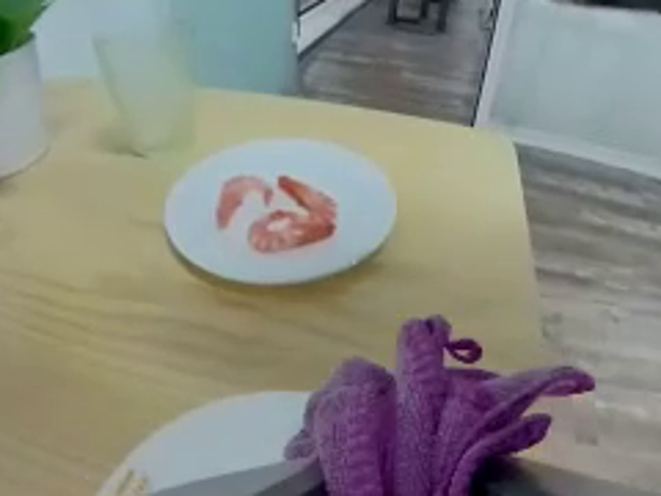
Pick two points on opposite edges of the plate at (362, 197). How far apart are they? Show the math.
Actual span ≈ 14.9 cm
Edge pixels: (166, 212), (395, 212)
Span in pixels = 395 - 166 = 229 px
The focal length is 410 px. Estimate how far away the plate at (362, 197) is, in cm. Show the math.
Depth = focal length · actual span / span in pixels = 410 · 14.9 / 229 = 26.7 cm
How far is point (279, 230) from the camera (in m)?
0.253
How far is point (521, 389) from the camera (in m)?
0.099
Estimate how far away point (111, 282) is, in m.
0.212
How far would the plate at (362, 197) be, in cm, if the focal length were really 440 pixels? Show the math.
Depth = focal length · actual span / span in pixels = 440 · 14.9 / 229 = 28.6 cm
